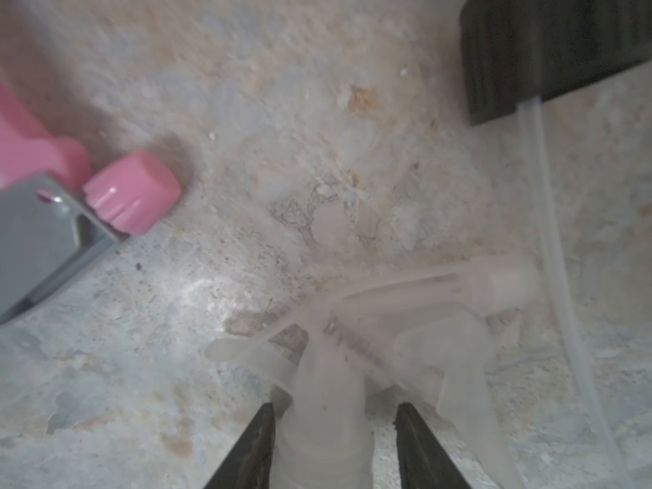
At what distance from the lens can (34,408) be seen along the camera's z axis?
9.5 centimetres

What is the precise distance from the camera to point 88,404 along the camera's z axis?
9.5cm

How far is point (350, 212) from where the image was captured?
0.08 metres

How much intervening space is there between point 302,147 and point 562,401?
4.99 inches

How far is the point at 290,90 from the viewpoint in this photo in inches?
2.93

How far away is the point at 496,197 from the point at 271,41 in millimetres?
74

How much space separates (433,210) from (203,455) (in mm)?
115

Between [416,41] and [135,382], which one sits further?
[135,382]

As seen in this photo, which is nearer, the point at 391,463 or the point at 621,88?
the point at 621,88

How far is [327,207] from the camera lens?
0.08 metres

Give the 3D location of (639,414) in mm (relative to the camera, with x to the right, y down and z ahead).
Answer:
(123, 62, 99)

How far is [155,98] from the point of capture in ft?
0.24

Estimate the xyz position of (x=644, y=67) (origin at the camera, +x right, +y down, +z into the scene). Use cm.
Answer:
(8.7, -4.5, 7.4)

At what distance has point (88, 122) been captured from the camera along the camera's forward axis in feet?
0.25

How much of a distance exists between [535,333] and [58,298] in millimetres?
155

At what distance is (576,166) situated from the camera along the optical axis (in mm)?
79
